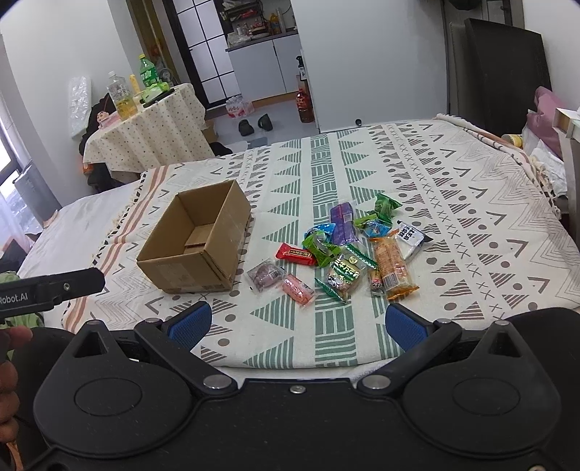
Q1. Tell me how far into the scene the red wrapper @ column 295, row 254 sits, measured from the camera. Don't guess: give "absent" if it isn't shown.
A1. Around 44.8 cm.

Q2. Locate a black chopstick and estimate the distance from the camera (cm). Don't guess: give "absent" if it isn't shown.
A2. absent

Q3. Where in the image can you see the long orange packet? Don't guess: give "absent" if it isn't shown.
A3. column 392, row 269

